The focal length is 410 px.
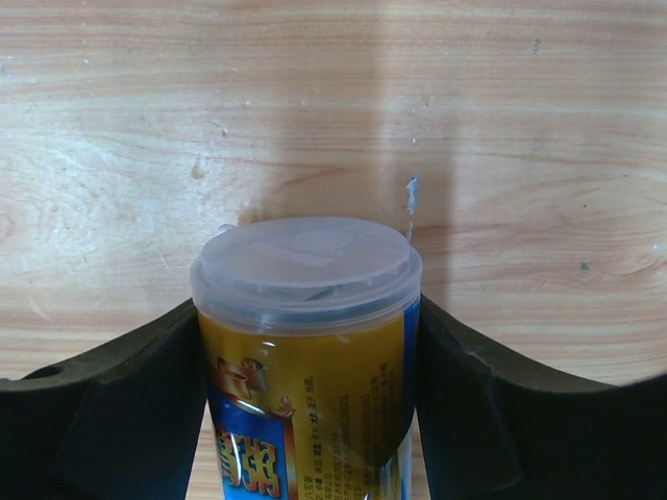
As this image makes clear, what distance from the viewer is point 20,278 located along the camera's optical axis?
0.540 ft

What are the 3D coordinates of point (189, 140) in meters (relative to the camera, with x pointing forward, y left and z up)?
(0.144, 0.050, 0.038)

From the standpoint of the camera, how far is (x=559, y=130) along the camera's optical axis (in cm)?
13.7

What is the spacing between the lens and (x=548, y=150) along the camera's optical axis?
13.9 centimetres

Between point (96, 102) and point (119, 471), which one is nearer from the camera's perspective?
point (119, 471)

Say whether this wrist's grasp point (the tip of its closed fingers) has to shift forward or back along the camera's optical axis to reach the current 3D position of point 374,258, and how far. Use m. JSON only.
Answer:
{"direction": "back", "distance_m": 0.027}

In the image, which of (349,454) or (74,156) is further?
(74,156)

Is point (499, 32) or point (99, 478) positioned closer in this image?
point (99, 478)

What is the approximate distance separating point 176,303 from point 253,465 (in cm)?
8.0

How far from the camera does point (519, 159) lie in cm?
14.1

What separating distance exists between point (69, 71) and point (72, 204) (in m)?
0.048

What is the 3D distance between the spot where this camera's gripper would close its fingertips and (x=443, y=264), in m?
0.051

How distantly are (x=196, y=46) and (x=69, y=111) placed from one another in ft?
0.173

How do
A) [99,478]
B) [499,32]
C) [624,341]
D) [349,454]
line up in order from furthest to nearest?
[624,341] > [499,32] > [349,454] > [99,478]

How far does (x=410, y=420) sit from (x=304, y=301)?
40mm

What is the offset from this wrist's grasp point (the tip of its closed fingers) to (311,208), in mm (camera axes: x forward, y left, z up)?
(1, 1, 34)

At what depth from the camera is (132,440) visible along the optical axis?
0.065 metres

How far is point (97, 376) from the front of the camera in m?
0.071

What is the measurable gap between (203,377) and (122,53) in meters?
0.111

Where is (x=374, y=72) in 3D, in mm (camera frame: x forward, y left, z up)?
(134, -15, 58)

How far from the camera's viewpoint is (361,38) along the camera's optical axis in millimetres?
131

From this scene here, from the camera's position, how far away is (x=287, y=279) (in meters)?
0.108

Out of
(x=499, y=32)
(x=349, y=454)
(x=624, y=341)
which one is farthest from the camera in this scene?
(x=624, y=341)

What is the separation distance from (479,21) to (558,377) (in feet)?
0.363

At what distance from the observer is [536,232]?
0.149m

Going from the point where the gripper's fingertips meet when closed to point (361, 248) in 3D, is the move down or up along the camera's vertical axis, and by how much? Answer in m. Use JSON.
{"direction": "up", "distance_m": 0.019}

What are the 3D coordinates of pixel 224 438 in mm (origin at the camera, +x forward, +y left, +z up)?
(107, 28, -51)
